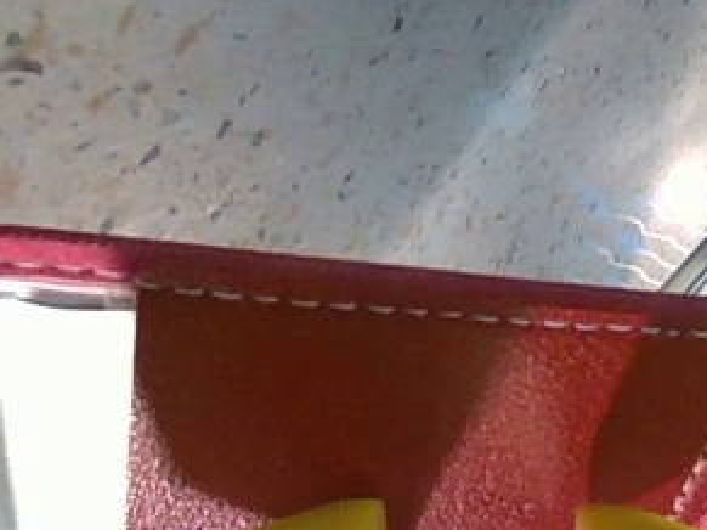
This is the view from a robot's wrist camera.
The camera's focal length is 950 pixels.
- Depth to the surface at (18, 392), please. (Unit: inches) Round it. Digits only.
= 3
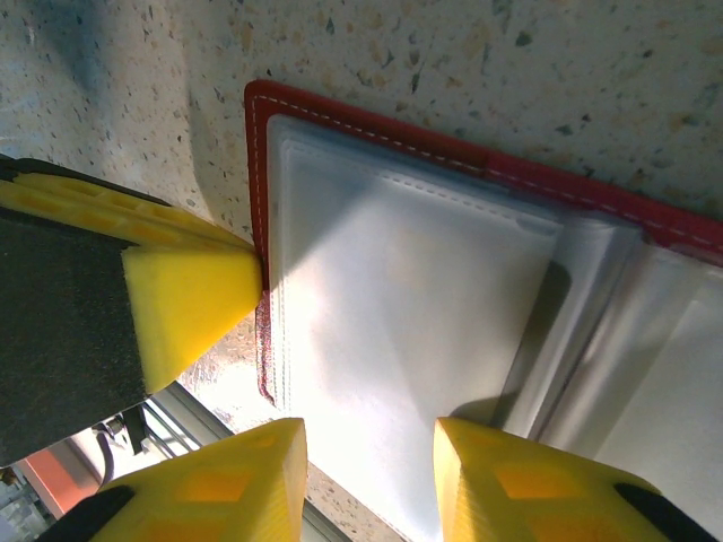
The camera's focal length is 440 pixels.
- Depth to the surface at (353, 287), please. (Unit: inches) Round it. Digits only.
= 4
